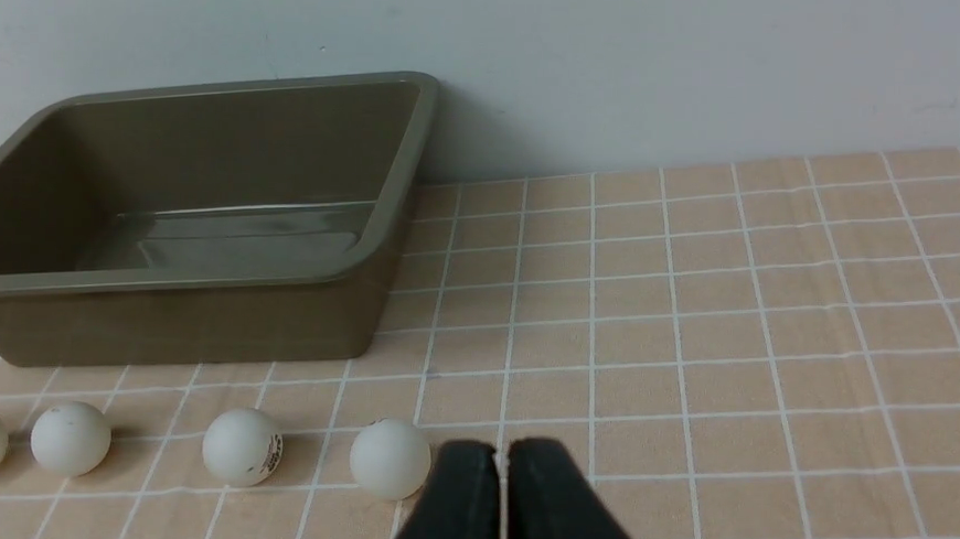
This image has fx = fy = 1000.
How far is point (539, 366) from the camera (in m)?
0.561
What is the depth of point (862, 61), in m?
0.639
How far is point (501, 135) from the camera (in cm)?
71.0
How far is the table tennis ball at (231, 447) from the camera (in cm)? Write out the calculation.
Physical span ≈ 4.0 cm
Opposite edges: (202, 447), (281, 447)
Span in pixels = 281 − 202 = 79 px
Distance = focal length × physical span ÷ span in pixels = 1000 × 4.0 ÷ 79 = 50.6 cm
